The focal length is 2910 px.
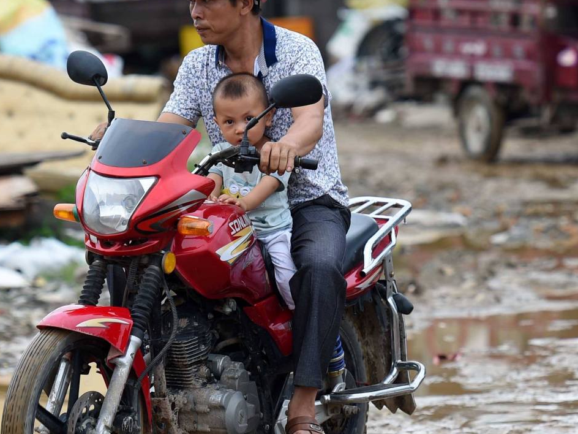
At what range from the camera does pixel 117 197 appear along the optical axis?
8387 mm

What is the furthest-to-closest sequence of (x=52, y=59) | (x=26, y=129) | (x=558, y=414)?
(x=52, y=59), (x=26, y=129), (x=558, y=414)

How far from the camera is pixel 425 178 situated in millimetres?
28037

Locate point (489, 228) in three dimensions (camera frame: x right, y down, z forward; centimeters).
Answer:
(157, 9, 2276)

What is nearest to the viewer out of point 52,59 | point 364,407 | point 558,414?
point 364,407

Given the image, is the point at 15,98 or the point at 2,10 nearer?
the point at 15,98

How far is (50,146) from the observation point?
21.9 m

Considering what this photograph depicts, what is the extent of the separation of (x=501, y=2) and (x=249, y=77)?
20475 millimetres

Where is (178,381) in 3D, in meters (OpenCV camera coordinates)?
(-0.35, 0.51, 9.08)

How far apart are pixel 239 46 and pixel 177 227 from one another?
37.4 inches

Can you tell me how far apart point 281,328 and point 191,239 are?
0.97 metres

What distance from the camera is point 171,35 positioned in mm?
42580

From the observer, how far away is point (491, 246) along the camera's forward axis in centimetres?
2118

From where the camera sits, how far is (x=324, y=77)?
9374 mm

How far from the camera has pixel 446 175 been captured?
2869cm

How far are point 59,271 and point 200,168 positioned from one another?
1008 centimetres

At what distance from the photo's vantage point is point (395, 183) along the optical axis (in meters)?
27.0

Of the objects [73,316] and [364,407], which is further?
[364,407]

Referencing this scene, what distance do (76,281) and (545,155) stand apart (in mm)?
14752

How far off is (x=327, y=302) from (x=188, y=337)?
1.67 feet

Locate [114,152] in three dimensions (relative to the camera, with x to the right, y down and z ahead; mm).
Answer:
(-519, -192, 8639)

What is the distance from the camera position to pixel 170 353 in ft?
29.7

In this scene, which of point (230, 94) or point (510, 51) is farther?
point (510, 51)
